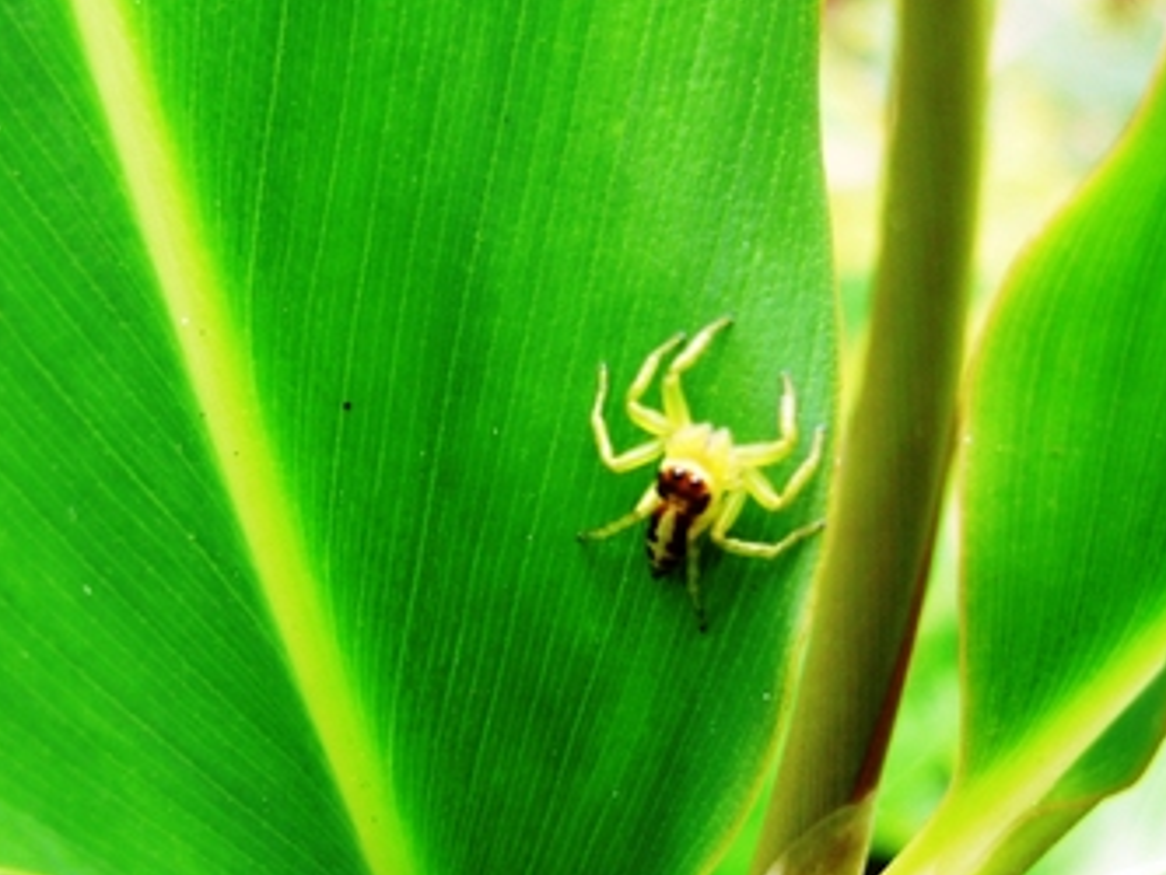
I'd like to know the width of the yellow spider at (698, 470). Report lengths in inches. The yellow spider at (698, 470): about 0.8 inches.
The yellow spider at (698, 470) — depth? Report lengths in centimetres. It's roughly 16.6 centimetres from the lens.
